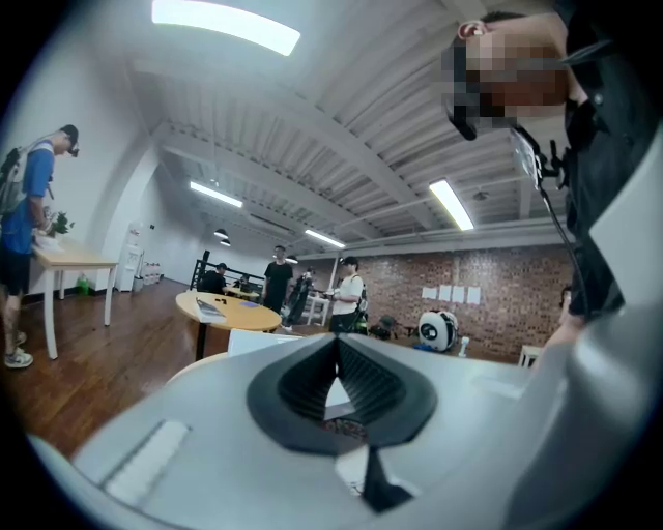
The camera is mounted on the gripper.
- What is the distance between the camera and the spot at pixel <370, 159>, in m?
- approx. 1.640 m
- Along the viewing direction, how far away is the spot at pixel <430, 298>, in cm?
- approx. 264.9 cm
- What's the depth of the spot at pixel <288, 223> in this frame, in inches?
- approx. 173.7 in
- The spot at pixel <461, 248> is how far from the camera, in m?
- approx. 2.408 m
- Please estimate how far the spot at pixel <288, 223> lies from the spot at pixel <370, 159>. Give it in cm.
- approx. 327.7 cm
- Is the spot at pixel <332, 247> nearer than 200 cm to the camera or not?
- no
